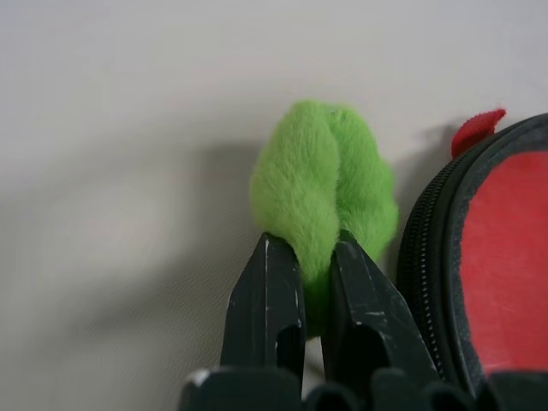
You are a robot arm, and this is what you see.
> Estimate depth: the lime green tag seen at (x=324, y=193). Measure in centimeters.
8.1
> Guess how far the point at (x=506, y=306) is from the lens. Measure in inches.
4.5
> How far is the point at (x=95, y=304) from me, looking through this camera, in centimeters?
9.6
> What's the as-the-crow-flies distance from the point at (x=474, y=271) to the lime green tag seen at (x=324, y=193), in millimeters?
72
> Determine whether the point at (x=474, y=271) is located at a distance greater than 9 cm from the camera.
yes
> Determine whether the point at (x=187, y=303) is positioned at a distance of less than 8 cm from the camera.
no
